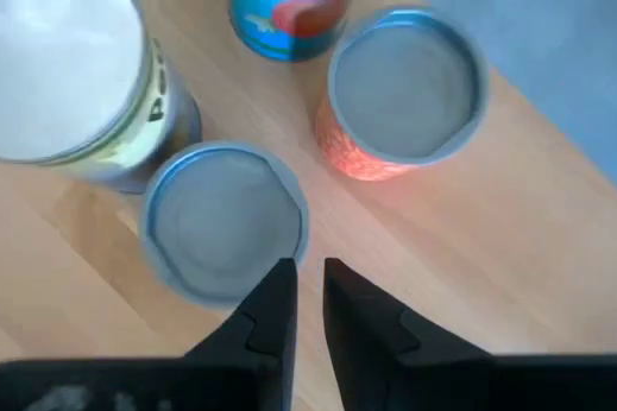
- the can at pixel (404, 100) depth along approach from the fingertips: 6.0 centimetres.
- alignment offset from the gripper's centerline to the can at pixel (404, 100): Right by 3.8 centimetres; up by 4.4 centimetres.
